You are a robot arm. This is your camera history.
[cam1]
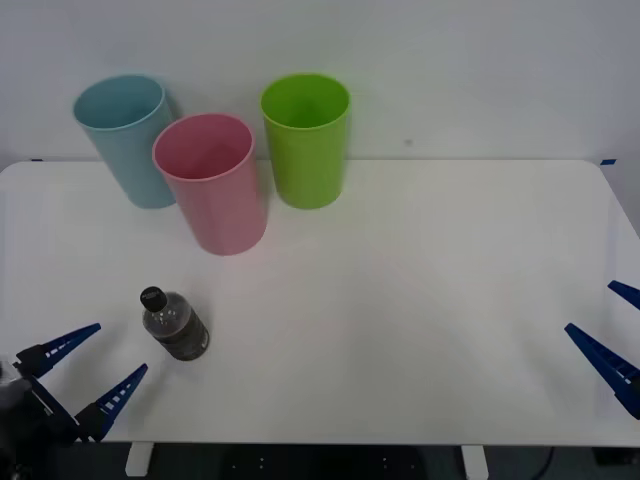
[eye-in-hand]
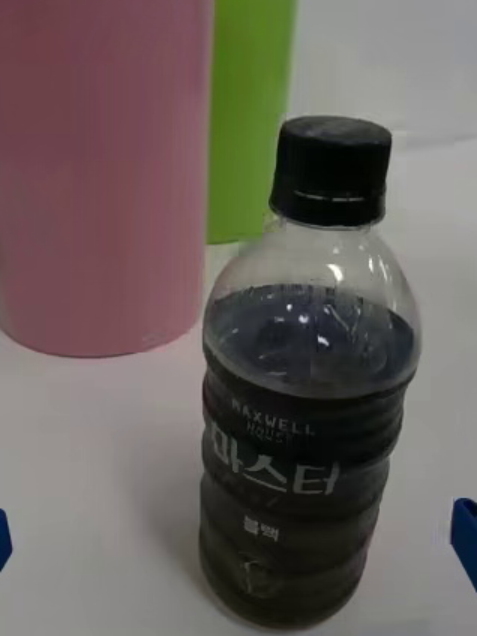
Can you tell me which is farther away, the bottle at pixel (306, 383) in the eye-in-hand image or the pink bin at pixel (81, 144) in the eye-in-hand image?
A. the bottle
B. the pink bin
B.
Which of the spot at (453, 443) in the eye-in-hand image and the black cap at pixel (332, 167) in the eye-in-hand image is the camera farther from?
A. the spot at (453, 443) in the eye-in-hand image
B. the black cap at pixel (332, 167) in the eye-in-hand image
A.
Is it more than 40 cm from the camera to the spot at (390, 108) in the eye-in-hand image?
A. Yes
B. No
A.
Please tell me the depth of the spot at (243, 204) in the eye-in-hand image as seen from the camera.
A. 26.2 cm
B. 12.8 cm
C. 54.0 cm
C.
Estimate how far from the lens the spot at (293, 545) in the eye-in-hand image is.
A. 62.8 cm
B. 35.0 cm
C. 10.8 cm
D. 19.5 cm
D.
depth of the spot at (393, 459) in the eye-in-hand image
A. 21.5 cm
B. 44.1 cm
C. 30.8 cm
C.
